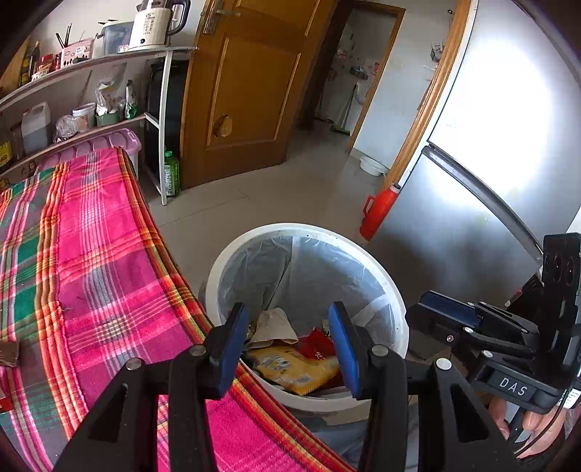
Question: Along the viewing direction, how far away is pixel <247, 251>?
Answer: 27.5 centimeters

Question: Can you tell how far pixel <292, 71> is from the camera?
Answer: 99.0 centimeters

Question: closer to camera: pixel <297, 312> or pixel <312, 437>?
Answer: Pixel <312, 437>

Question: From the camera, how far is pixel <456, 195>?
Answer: 43.5 centimeters

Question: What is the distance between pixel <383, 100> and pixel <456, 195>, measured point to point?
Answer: 196.6 centimeters

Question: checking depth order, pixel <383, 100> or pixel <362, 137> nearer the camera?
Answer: Pixel <383, 100>

